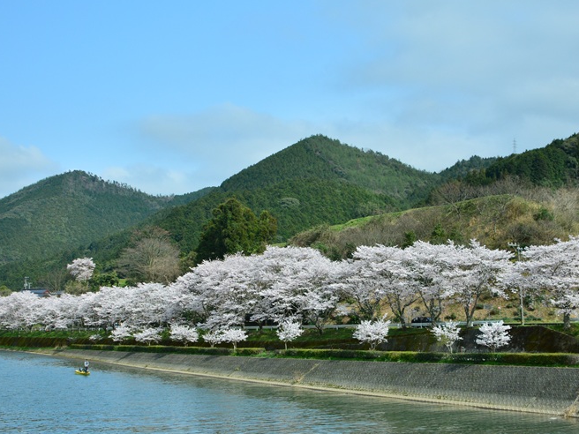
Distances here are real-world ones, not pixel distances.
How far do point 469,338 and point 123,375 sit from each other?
109ft

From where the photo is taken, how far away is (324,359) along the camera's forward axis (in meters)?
52.7

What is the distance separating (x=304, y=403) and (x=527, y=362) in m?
13.3

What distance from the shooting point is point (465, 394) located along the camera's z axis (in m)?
39.5

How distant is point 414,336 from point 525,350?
9.91m

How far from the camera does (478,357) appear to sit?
134ft

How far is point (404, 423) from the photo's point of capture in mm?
33739

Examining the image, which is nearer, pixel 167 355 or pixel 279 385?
pixel 279 385

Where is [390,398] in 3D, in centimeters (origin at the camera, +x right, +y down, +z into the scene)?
(626, 1124, 4335)

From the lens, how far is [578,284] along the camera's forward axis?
44640 mm

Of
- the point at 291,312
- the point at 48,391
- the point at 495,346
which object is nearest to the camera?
the point at 495,346

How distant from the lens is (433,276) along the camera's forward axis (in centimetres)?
5193

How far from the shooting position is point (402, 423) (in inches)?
1330

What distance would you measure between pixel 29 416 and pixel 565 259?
3385 centimetres

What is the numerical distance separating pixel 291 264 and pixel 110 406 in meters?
29.3

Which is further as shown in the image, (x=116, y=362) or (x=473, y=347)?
(x=116, y=362)

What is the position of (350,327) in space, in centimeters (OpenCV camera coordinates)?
(537, 968, 6109)

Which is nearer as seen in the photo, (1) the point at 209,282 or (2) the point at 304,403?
(2) the point at 304,403

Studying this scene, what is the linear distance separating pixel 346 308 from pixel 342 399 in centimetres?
2265

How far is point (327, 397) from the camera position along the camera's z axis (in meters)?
45.3

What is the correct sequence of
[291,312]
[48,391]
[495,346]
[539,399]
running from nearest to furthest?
[539,399]
[495,346]
[48,391]
[291,312]

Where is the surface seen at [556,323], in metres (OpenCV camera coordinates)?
(18.29, 7.30, 47.62)

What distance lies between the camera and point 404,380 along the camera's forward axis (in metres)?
43.9
